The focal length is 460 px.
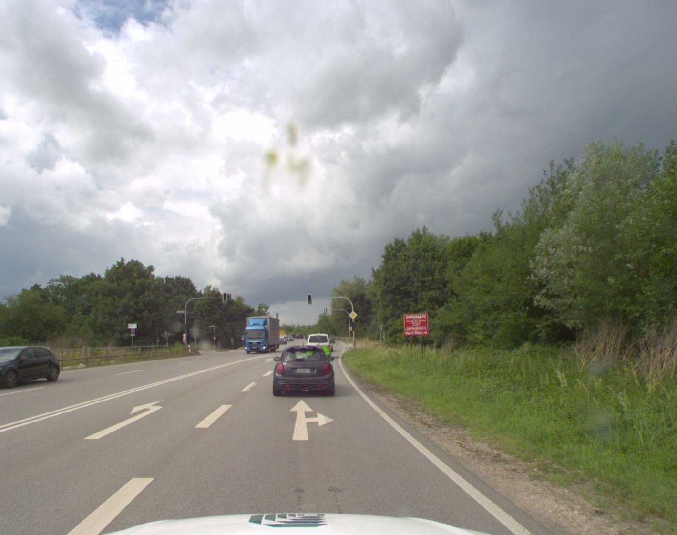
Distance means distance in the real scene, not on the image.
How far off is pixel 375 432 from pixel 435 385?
5.97 metres

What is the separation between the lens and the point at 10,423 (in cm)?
782

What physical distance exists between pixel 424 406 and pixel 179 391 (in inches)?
293

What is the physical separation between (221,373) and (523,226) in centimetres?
1435

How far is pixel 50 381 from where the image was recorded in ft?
56.0

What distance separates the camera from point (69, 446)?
6.08 meters

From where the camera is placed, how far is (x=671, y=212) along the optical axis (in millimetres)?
11055

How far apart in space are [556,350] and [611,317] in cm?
269

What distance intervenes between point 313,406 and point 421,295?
102 ft

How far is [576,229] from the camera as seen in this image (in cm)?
1494

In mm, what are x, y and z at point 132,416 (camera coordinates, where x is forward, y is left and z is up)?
(8607, 4196, -2958)

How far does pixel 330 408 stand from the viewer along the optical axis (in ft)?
33.4

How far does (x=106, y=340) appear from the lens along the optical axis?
141 ft

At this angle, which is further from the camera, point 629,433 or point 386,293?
point 386,293

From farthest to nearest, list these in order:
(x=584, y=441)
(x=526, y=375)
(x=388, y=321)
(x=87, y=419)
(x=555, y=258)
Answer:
(x=388, y=321) > (x=555, y=258) > (x=526, y=375) > (x=87, y=419) > (x=584, y=441)

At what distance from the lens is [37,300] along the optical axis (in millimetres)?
38132

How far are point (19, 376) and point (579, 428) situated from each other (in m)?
16.7

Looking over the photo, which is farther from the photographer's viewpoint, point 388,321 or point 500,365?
point 388,321

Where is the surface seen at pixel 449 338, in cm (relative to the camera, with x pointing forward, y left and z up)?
(2886, -654, -440)

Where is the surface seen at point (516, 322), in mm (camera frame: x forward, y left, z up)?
(18775, -6725, -2193)

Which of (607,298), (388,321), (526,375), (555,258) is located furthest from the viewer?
(388,321)

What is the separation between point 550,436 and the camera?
710 centimetres

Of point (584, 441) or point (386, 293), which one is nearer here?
point (584, 441)
